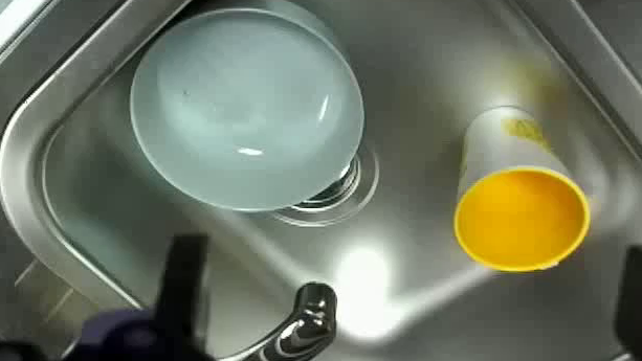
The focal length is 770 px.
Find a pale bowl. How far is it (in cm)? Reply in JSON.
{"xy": [244, 111], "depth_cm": 63.9}
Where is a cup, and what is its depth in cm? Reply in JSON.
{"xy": [522, 219], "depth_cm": 60.7}
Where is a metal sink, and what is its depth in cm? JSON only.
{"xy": [417, 6], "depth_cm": 57.7}
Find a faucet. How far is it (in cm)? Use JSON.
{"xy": [302, 331], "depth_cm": 40.1}
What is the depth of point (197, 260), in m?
0.145
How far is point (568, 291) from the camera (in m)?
0.652
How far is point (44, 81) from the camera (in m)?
0.480
